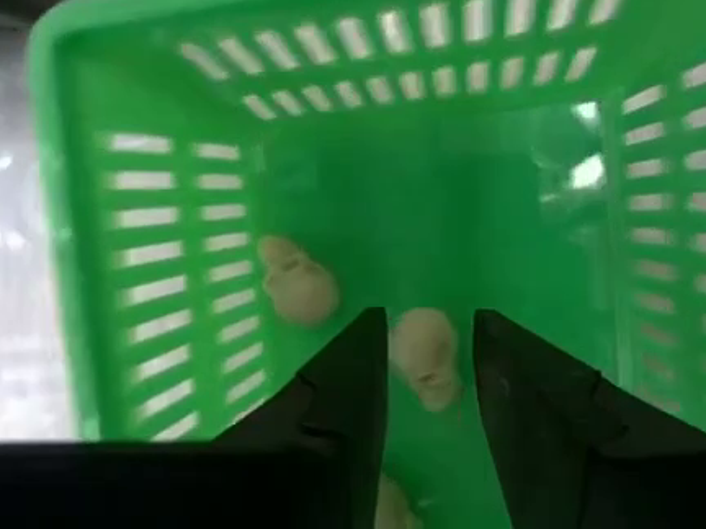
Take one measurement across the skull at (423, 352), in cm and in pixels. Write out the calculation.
Physical size ≈ 2.5 cm
Opposite edges: (419, 307), (430, 409)
Size in the image = √((430 - 419)² + (409 - 307)²) = 103 px
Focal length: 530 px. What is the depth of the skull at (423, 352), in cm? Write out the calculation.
Distance = focal length · physical size / size in the image = 530 · 2.5 / 103 = 12.9 cm
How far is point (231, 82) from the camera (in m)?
0.101
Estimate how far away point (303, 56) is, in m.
0.094
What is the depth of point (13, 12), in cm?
12.3
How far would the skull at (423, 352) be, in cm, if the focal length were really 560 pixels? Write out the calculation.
Distance = focal length · physical size / size in the image = 560 · 2.5 / 103 = 13.6 cm
